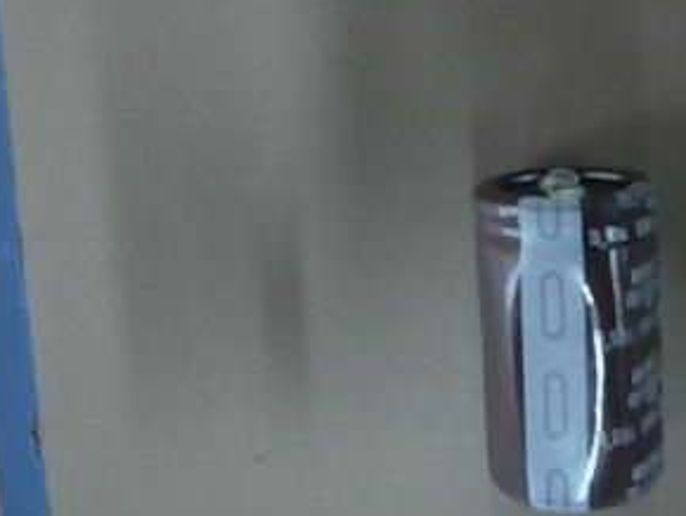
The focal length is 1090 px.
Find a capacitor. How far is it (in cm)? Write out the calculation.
Pixel: (568, 285)
Opposite edges: (564, 168), (574, 511)
Size in pixels = √((574 - 564)² + (511 - 168)²) = 343 px
Actual size ≈ 5.5 cm
Distance from the camera = focal length × actual size / size in pixels = 1090 × 5.5 / 343 = 17.5 cm
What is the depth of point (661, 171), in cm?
19.3
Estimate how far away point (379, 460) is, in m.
0.206
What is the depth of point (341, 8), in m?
0.190
